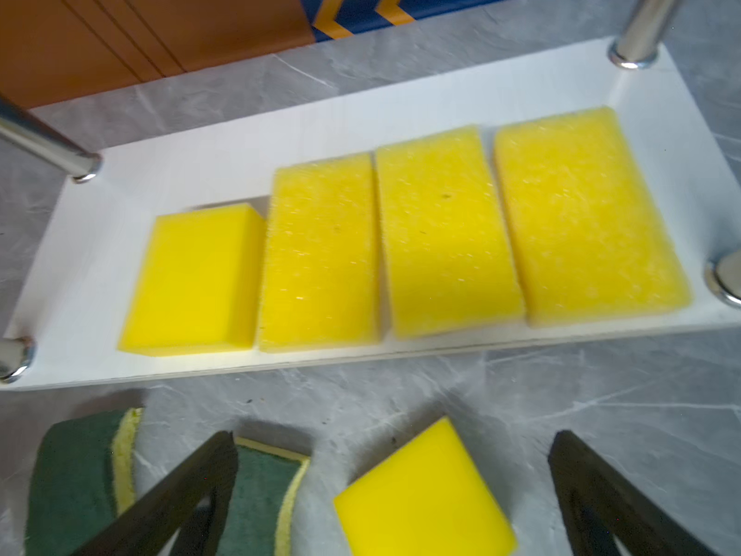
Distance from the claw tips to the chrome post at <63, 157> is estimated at 358 mm.
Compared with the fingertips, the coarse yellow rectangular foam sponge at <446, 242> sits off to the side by 29 mm right.
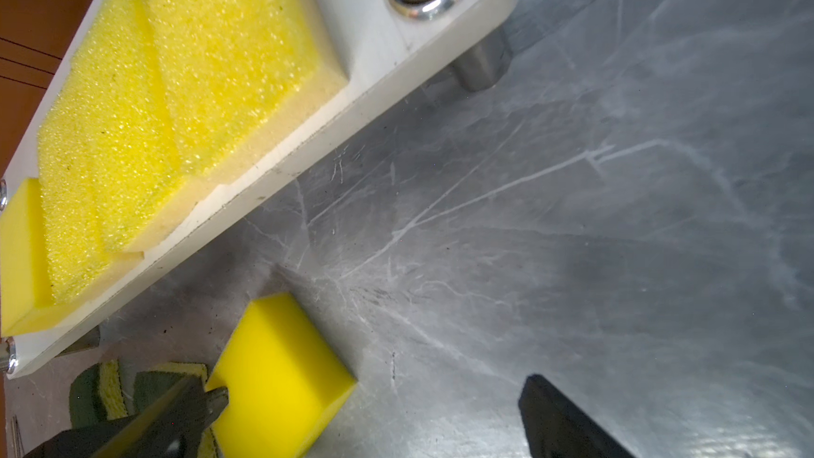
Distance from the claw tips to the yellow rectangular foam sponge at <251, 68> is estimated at 100 mm.
